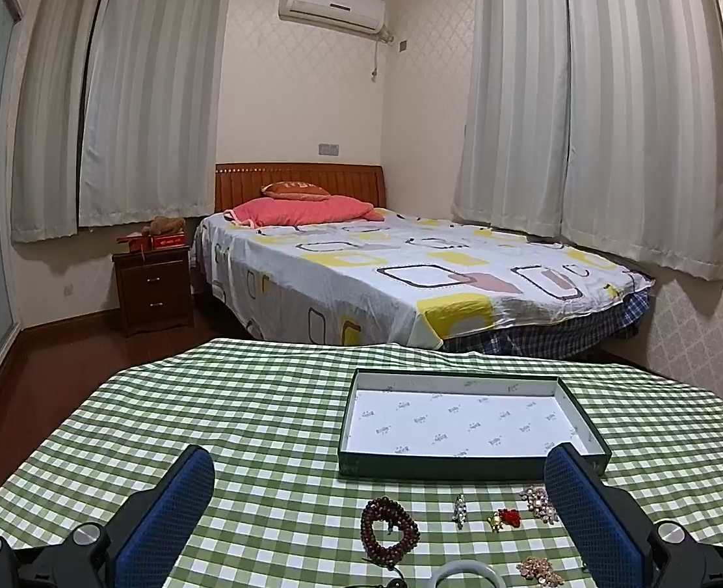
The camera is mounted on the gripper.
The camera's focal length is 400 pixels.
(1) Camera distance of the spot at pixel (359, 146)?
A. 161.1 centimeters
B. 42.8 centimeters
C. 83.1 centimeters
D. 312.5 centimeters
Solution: D.
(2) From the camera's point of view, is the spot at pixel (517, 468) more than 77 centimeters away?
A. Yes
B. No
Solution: B.
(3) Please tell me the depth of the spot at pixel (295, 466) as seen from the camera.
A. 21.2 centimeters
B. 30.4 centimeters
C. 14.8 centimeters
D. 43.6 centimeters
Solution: D.
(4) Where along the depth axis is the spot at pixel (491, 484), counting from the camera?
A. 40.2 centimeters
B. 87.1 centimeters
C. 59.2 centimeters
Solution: A.
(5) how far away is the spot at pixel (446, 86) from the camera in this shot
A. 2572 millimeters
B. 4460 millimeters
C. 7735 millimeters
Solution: A.
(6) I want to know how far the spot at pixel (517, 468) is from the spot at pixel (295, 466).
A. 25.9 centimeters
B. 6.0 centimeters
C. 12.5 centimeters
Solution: A.
